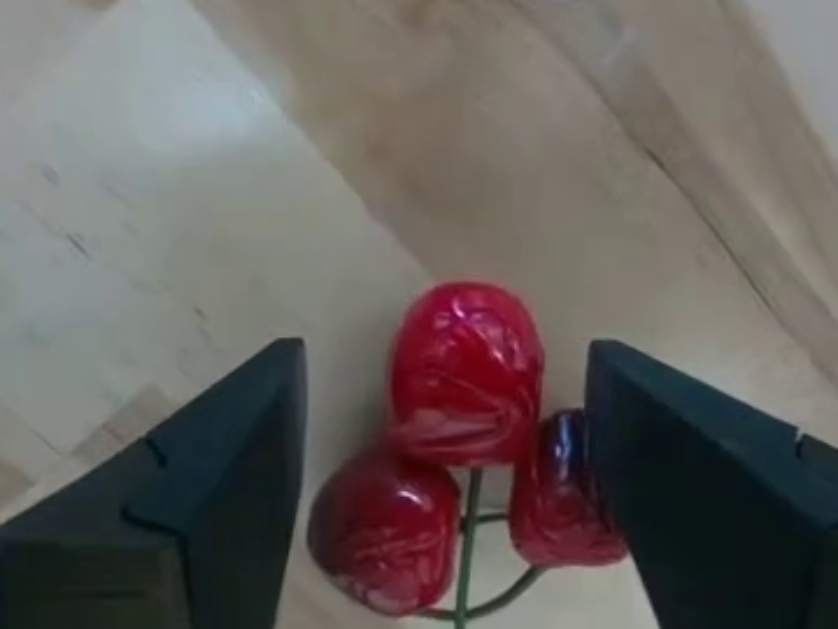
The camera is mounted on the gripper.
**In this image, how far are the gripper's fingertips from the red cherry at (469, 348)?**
about 0.004 meters

